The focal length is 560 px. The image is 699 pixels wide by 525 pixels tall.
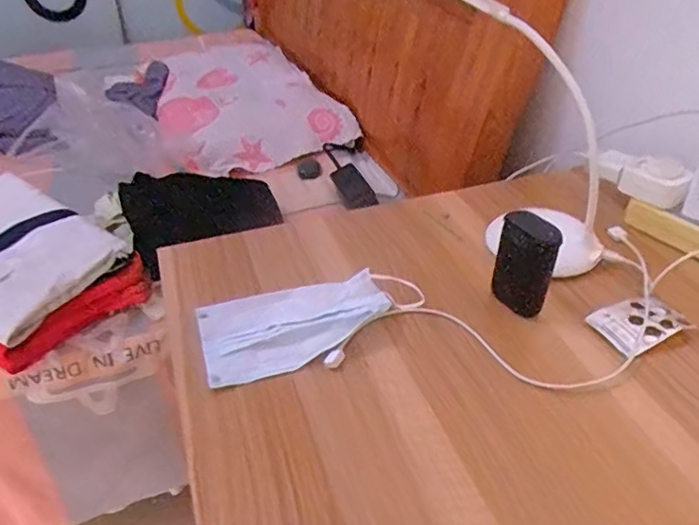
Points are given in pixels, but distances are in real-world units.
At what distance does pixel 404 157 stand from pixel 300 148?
0.251 meters

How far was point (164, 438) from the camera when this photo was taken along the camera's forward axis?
36.78 inches

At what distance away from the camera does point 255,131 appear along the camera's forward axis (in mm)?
1214

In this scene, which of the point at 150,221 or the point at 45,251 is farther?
the point at 150,221

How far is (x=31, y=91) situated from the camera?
1.109m

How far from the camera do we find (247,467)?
390mm

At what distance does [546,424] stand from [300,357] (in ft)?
0.657

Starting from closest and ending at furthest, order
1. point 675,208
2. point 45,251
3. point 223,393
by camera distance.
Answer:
point 223,393
point 675,208
point 45,251

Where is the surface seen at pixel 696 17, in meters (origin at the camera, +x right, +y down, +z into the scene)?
(0.453, -0.320, 0.728)

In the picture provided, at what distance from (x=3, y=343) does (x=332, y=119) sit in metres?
0.765

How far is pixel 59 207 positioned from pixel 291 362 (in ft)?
1.903

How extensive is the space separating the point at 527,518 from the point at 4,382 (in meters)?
0.706

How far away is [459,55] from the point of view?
0.867 m

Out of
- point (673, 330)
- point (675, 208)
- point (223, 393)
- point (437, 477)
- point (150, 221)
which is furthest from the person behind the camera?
point (150, 221)

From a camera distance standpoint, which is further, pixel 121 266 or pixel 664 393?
pixel 121 266

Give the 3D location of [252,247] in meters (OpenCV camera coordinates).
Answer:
(-0.102, -0.015, 0.588)

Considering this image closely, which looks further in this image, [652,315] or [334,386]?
[652,315]

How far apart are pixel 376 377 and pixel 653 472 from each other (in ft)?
0.685

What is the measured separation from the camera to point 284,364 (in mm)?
465

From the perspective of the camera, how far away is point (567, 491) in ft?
1.266

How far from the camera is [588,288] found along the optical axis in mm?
540

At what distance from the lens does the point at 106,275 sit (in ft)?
2.609

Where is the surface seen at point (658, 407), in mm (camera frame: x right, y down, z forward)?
(238, 112, 430)
